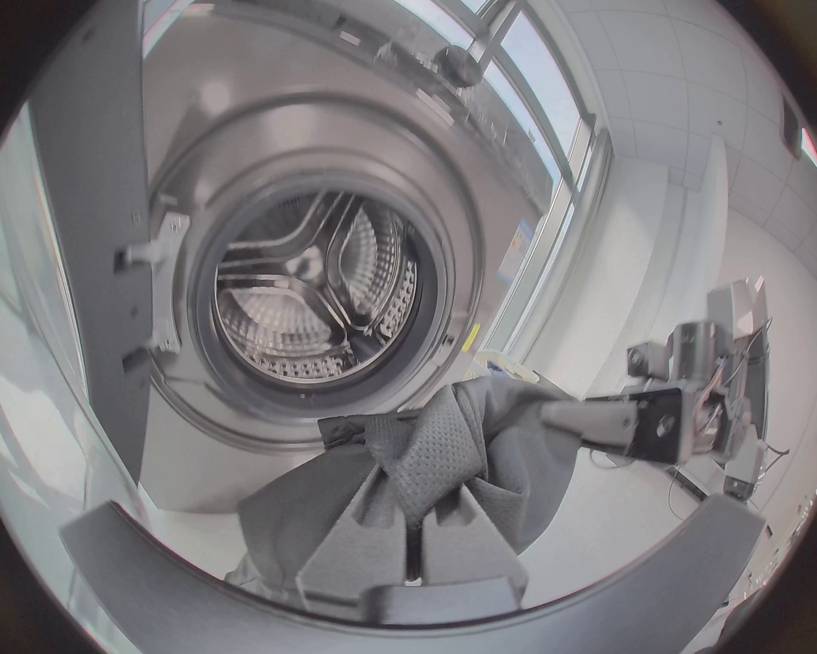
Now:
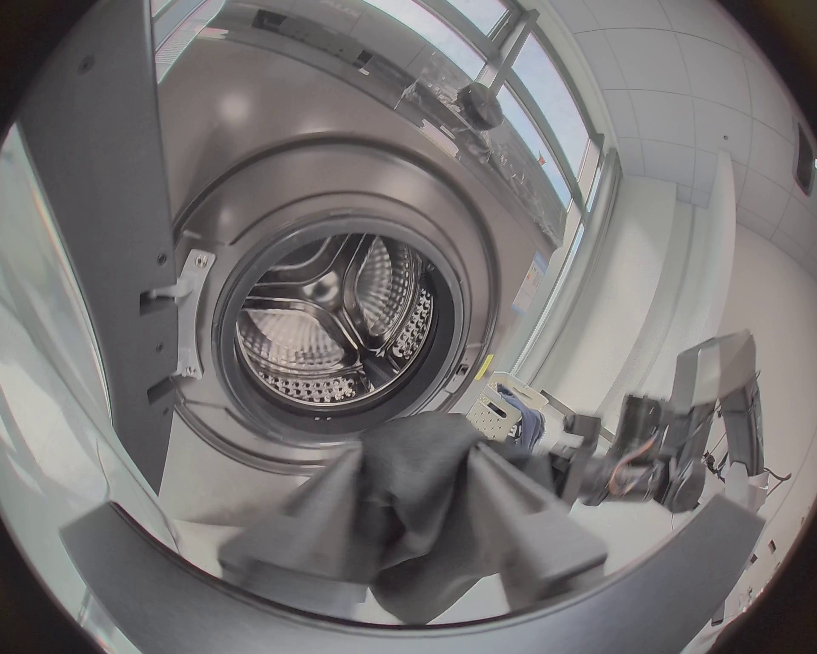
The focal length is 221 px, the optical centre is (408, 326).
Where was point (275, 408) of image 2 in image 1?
[257, 385]
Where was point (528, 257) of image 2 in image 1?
[513, 222]
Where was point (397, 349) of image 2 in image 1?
[385, 326]
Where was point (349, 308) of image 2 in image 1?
[334, 286]
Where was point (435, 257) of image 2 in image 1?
[414, 217]
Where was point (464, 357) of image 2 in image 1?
[450, 327]
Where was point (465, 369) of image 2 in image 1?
[451, 340]
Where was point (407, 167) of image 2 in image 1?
[384, 124]
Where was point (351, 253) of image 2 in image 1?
[333, 228]
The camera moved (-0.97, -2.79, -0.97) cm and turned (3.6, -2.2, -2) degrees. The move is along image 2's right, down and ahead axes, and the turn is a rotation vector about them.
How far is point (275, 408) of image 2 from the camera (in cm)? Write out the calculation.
Match in image 1: (257, 385)
Lens distortion: too large to triangulate
Depth ~ 26.9 cm
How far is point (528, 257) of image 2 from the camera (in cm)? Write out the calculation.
Match in image 1: (513, 222)
Lens distortion: too large to triangulate
Depth ~ 33.0 cm
